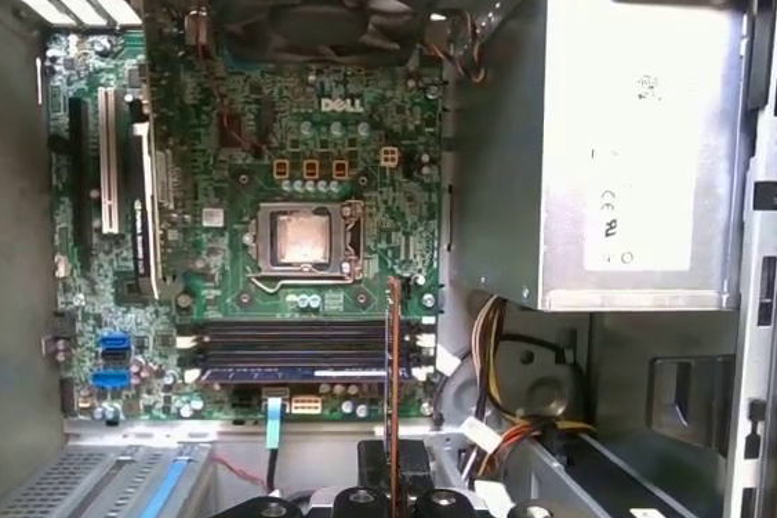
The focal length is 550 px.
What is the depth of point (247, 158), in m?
0.343
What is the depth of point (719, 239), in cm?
21.4
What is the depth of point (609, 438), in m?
0.336
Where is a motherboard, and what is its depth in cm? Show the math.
Location: (242, 205)
Edges: (54, 222), (439, 222)
Size in pixels = 439 - 54 = 385 px
Real size: about 24.4 cm
Depth = focal length * real size / size in pixels = 550 * 24.4 / 385 = 34.9 cm
